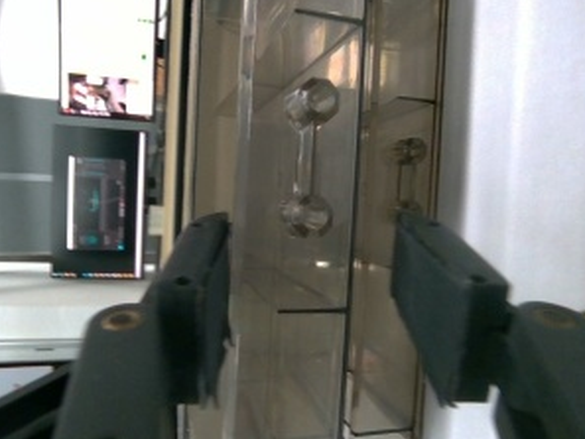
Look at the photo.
- What's farther from the viewpoint: the surface at <85, 85> or the surface at <572, 432>?
= surface at <85, 85>
- The lit monitor seen at <109, 50> from the surface at <572, 432>, distance, in meters? Number only.
= 1.76
- Please report the distance between the lens and the lit monitor seen at <109, 50>. Report lengths in meters. Number only.
= 1.53
- If I'm looking through this camera, how far away is the surface at <93, 249>, in meters? Number only.
= 1.68
- For the surface at <91, 235> and the surface at <434, 146>, how much farther from the camera is the first, in meters? Number only.
= 1.48
- Which sits further from the lens, the surface at <584, 351> or the surface at <146, 174>?
= surface at <146, 174>
- how far apart the surface at <85, 85> and the surface at <434, 146>
Report lengths in meters. Number only.
= 1.64
